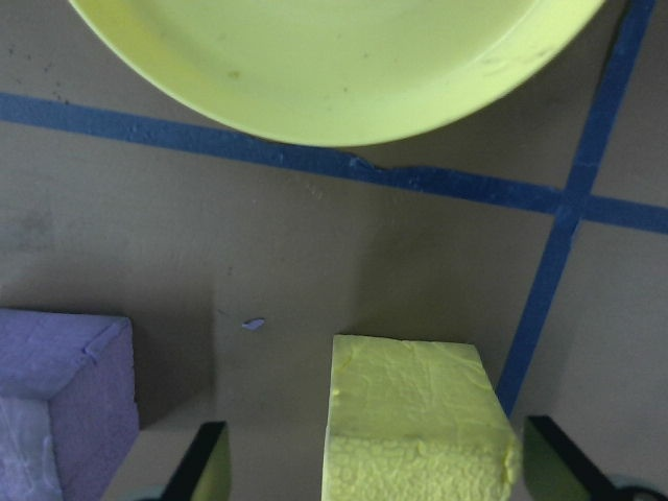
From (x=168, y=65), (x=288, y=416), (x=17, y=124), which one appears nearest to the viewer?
(x=168, y=65)

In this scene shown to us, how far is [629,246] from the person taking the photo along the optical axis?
0.184m

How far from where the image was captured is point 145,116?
0.556 ft

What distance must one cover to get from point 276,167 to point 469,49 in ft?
0.249

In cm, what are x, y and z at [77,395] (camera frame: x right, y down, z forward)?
(-8.5, 4.8, 15.7)

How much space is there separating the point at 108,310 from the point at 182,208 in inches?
2.17

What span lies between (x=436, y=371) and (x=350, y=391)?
0.036 metres

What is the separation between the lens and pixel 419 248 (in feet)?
0.607

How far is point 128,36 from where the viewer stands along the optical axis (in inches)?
5.75

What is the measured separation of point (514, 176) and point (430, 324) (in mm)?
66

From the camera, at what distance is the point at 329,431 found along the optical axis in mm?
144

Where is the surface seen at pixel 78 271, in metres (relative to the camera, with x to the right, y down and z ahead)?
(-0.102, 0.009, 0.189)

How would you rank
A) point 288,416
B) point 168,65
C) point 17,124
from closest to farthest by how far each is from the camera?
point 168,65
point 17,124
point 288,416

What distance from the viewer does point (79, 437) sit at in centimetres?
16.0

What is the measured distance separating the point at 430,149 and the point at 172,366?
13.7 cm

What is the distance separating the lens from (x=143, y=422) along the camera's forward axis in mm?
213

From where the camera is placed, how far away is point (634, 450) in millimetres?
217

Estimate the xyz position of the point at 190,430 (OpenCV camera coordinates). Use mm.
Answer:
(-66, 81, 215)

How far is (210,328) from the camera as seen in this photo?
197 millimetres

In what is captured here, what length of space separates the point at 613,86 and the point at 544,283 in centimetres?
7.5

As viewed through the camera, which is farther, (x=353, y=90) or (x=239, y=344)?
(x=239, y=344)

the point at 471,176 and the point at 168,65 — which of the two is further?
the point at 471,176

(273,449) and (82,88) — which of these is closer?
(82,88)
